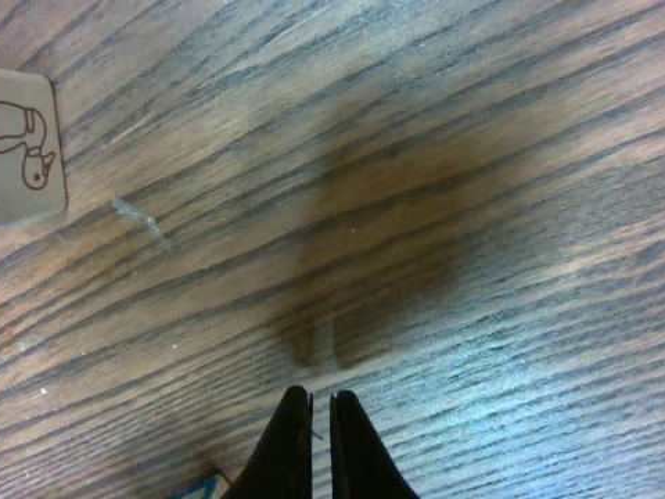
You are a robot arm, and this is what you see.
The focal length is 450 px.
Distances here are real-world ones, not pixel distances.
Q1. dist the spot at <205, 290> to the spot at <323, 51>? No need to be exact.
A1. 6 cm

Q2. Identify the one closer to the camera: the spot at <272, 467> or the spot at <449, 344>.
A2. the spot at <272, 467>

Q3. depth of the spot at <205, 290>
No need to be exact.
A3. 11 cm

